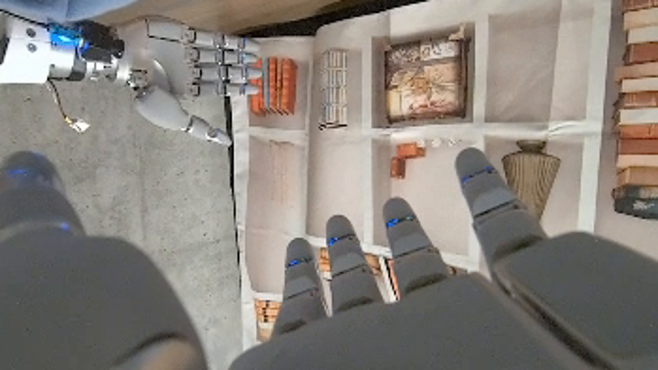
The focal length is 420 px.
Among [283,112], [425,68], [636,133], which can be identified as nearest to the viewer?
[636,133]

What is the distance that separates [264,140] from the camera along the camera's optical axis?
0.96 metres

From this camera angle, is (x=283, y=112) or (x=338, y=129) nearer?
(x=338, y=129)

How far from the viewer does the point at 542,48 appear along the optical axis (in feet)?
2.07

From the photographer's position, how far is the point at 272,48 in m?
0.92

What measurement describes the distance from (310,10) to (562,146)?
0.47 meters

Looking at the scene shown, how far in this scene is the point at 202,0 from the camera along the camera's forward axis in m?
0.71

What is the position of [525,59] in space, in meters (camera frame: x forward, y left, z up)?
(0.646, -0.272, 0.163)

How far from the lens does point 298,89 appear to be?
2.958 feet

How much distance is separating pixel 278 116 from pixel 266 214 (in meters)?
0.21

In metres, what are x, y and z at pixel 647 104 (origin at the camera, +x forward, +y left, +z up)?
(0.580, -0.387, 0.090)

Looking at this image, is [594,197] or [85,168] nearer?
[594,197]

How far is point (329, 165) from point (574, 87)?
1.331 feet

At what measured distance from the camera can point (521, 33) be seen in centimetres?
64.4

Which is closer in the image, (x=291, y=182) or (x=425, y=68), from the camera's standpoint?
(x=425, y=68)

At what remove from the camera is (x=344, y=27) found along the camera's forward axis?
2.582 feet

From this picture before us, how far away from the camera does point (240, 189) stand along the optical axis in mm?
1002

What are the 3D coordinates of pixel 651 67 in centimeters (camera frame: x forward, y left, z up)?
(57.4, -38.6, 13.1)

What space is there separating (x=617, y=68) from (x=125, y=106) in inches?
36.71

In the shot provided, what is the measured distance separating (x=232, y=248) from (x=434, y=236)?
0.74 meters

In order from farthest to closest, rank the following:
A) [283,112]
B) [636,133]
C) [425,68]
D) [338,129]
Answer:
[283,112] → [338,129] → [425,68] → [636,133]

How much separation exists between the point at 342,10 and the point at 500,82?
322 millimetres

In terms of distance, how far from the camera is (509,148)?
2.218 ft
